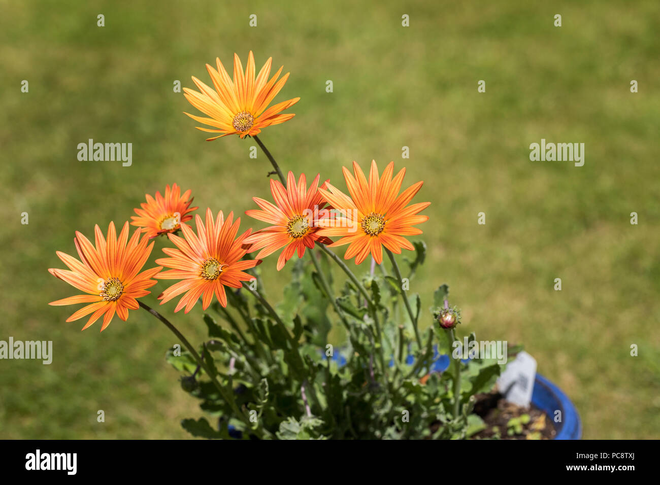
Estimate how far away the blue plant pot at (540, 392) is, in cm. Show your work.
Endpoints: (434, 351), (581, 436)
Physical span ≈ 14.4 cm
Span in pixels = √((581 - 434)² + (436 - 351)²) = 170 px
Focal length ≈ 1890 px
Distance from the camera = focal length × physical span / span in pixels = 1890 × 14.4 / 170 = 160.1 cm
